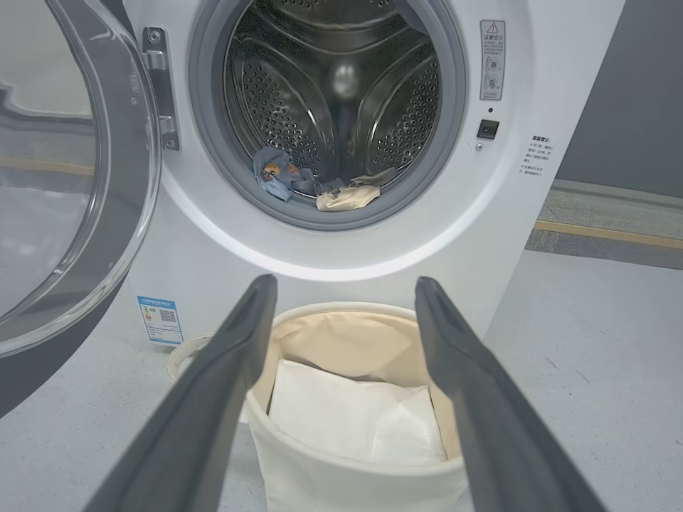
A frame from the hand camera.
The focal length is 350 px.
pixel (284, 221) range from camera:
55 cm
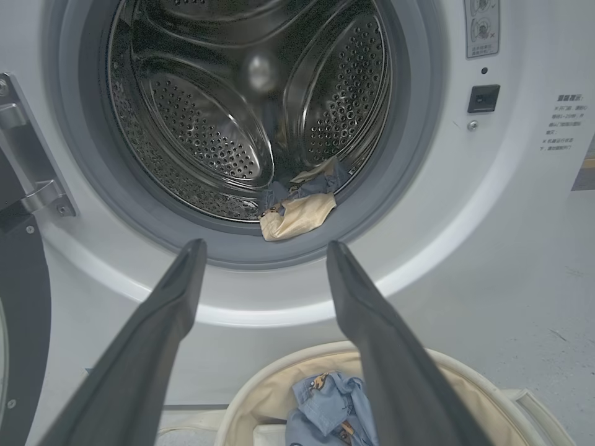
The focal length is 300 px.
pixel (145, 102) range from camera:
64 cm
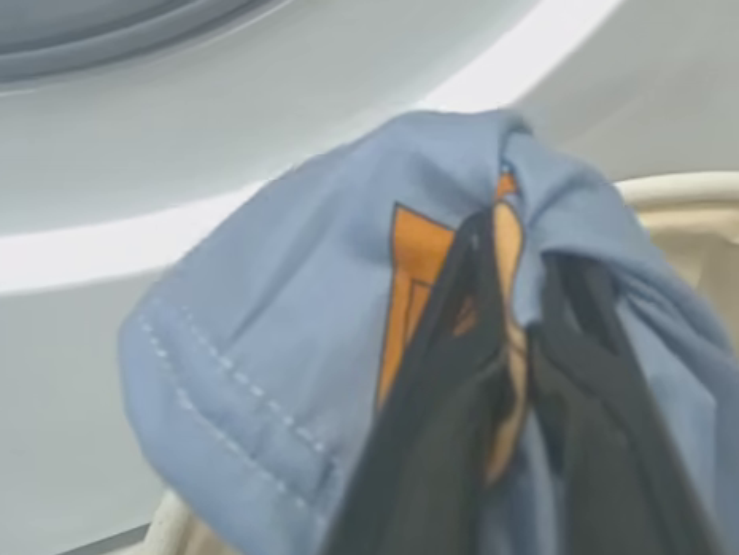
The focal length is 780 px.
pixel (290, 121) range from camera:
30 cm
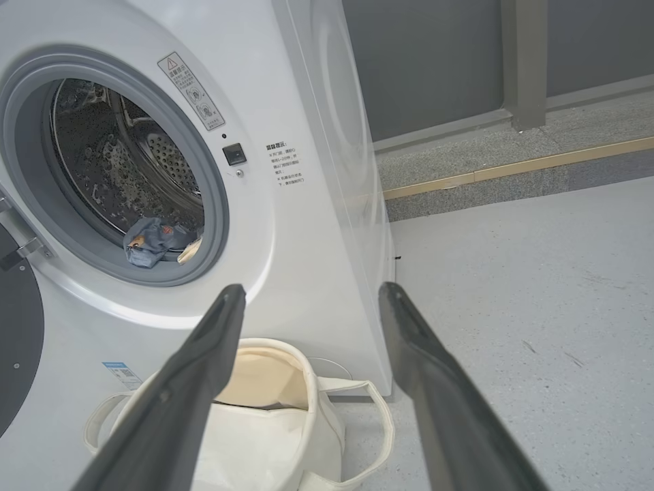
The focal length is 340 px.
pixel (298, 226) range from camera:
42 cm
